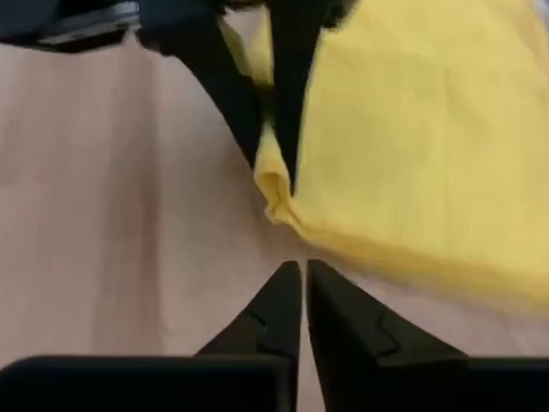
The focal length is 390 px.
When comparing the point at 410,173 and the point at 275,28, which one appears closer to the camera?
the point at 275,28

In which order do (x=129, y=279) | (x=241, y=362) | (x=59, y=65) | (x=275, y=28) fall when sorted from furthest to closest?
1. (x=59, y=65)
2. (x=129, y=279)
3. (x=275, y=28)
4. (x=241, y=362)

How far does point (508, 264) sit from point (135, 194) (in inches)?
7.08

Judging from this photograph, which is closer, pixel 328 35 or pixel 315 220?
pixel 315 220

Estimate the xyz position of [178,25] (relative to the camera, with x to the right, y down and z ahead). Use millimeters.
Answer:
(-32, -60, 129)

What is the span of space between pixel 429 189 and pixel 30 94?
22.6cm

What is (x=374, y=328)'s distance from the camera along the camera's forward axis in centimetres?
6.7

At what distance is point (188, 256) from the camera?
6.70 inches

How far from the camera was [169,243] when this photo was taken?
17.3 centimetres

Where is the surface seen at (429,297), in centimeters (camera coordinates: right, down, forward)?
(6.8, 4.0, 17.1)

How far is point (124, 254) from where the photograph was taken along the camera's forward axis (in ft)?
0.552

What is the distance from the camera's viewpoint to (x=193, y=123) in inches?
8.38

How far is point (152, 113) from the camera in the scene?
8.44 inches

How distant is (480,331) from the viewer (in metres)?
0.165

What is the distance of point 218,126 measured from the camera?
0.214 meters

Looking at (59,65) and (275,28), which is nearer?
(275,28)

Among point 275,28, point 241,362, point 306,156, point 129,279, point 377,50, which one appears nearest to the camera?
point 241,362

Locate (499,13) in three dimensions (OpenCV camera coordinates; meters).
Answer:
(0.170, -0.146, 0.297)

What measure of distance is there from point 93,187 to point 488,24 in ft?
0.964

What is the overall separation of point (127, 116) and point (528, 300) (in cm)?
21.8

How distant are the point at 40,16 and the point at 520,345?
0.221 meters

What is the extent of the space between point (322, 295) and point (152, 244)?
0.352 feet

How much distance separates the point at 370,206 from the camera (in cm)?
19.3
